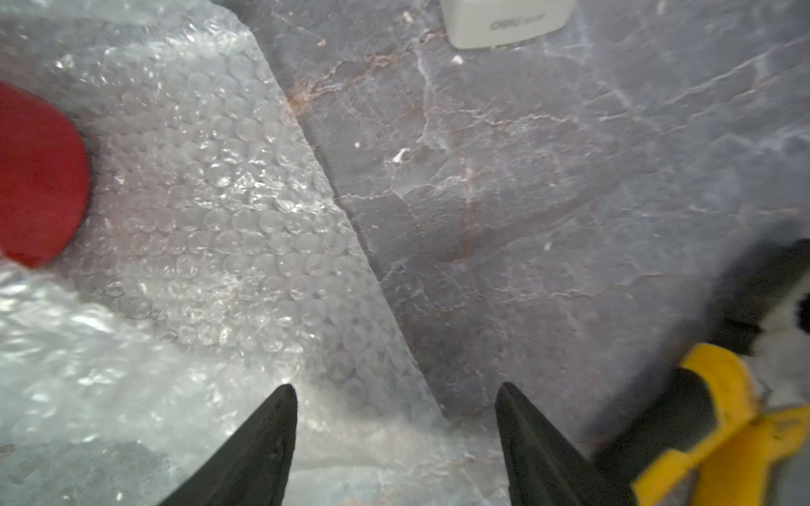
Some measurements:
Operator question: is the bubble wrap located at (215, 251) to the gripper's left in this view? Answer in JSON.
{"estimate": true}

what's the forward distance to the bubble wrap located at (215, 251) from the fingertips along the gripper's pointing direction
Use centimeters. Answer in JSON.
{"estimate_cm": 5.5}

